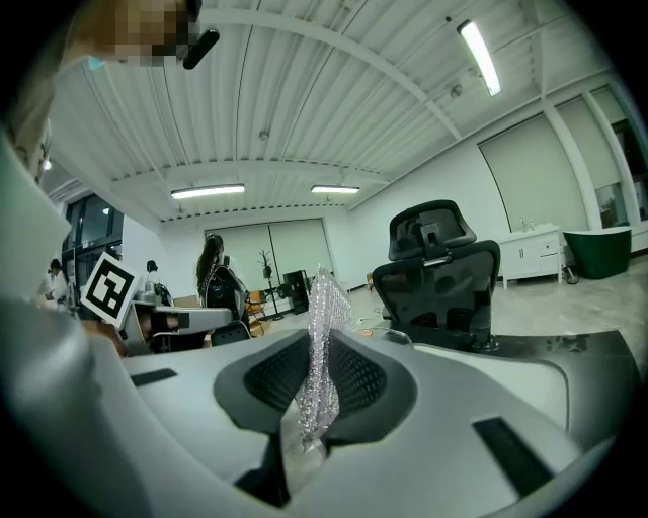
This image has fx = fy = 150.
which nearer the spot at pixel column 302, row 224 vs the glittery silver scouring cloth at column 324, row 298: glittery silver scouring cloth at column 324, row 298
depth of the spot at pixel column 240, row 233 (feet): 12.5
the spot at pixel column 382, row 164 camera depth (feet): 9.8
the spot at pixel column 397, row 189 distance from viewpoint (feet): 11.6
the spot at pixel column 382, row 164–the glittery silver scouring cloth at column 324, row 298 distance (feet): 12.4
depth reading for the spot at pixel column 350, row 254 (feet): 16.3
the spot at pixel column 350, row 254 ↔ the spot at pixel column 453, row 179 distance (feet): 11.4
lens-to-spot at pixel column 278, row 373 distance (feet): 0.2
